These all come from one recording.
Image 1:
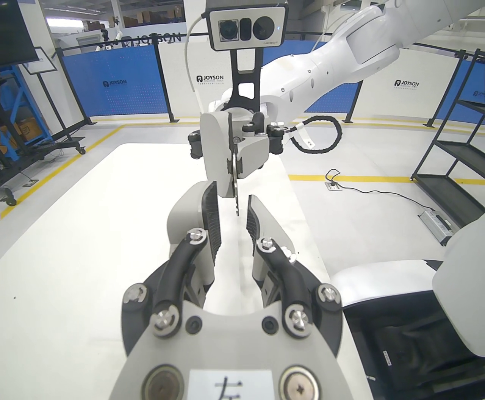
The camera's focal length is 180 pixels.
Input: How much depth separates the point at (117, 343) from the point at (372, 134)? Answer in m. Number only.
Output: 2.36
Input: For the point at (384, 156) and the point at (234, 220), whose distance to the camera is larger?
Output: point at (384, 156)
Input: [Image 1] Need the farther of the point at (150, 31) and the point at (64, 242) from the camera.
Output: point at (150, 31)
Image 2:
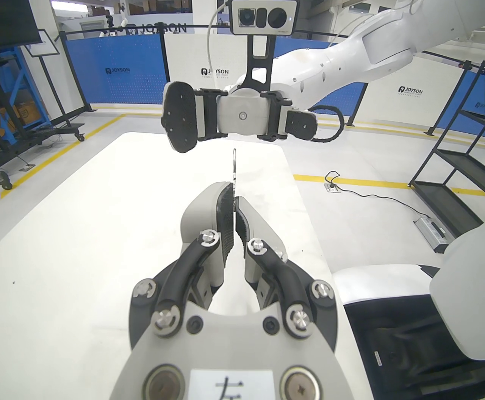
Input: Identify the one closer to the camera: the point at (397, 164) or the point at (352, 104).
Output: point at (397, 164)
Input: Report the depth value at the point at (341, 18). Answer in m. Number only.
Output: 2.55
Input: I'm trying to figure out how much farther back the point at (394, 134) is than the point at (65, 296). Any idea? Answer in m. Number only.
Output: 2.57
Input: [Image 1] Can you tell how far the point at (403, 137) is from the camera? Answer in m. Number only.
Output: 2.50
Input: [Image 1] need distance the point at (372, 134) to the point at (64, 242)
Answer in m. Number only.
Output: 3.41
